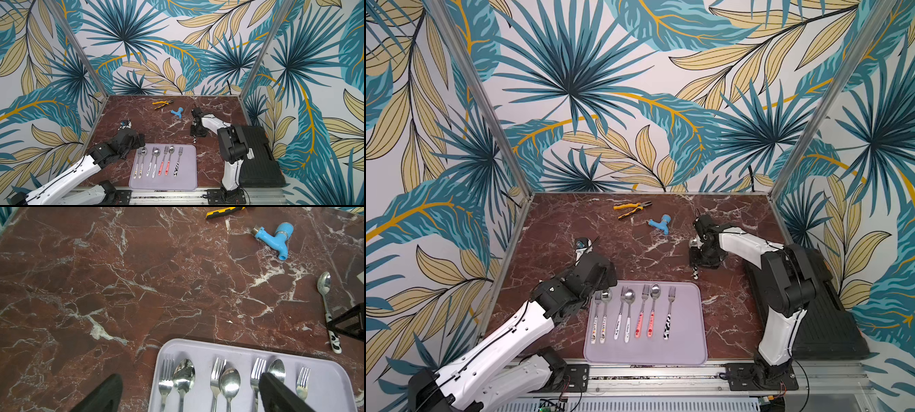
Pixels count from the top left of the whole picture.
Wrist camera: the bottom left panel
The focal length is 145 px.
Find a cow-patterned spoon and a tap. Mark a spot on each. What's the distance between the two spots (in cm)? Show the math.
Cow-patterned spoon: at (324, 283), depth ~ 35.4 cm
Tap: at (272, 237), depth ~ 36.8 cm
Difference across the image ~ 16.2 cm
Depth difference = 36.8 - 35.4 = 1.4 cm
Distance = sqrt(difference across the image**2 + depth difference**2) = sqrt(16.2**2 + 1.4**2) = 16.3 cm
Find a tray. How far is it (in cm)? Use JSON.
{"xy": [333, 376], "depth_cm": 29.6}
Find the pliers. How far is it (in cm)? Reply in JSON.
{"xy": [238, 207], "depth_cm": 39.4}
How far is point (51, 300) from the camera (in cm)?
26.1
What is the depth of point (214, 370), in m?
0.264
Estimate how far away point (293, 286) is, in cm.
35.8
